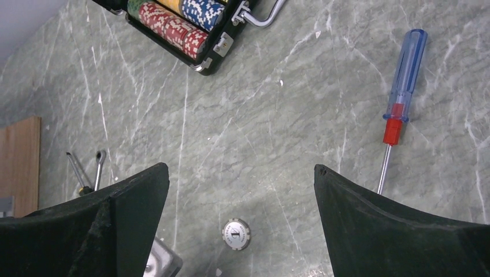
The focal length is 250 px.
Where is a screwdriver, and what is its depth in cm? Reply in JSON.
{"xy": [395, 115], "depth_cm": 24.8}
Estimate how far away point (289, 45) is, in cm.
32.7
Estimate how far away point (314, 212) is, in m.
0.290
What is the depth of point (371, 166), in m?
0.270
